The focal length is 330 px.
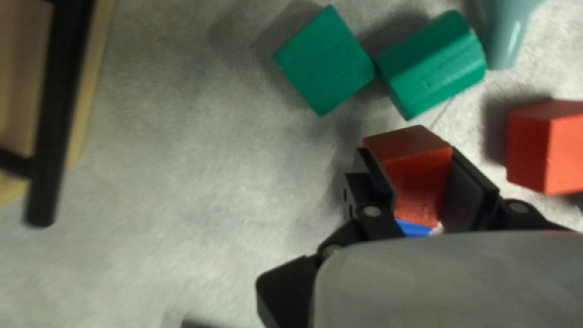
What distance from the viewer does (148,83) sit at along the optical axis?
0.194 m

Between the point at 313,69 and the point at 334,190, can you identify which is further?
the point at 334,190

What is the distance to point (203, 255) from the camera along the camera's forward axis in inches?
9.47

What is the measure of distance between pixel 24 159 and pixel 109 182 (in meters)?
0.093

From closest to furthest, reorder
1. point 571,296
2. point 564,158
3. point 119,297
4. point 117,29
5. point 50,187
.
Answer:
1. point 571,296
2. point 50,187
3. point 564,158
4. point 117,29
5. point 119,297

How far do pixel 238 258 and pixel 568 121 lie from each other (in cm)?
20.8

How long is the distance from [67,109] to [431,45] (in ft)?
0.494

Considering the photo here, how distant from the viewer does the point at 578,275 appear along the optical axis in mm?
71

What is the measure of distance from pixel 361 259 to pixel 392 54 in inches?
4.31

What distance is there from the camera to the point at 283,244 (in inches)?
9.12

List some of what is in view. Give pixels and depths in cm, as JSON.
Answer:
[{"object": "red block", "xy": [419, 185], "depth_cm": 14.9}]

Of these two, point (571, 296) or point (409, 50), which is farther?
point (409, 50)

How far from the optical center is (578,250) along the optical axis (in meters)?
0.078

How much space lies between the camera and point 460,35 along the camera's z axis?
0.457 feet

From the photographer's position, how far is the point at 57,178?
0.136 m

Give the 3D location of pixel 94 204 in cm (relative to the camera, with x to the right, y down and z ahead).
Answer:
(-13.7, 2.7, 23.0)

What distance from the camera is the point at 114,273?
0.254 m

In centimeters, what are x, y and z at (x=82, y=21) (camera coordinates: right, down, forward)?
(-6.8, -4.8, 10.8)
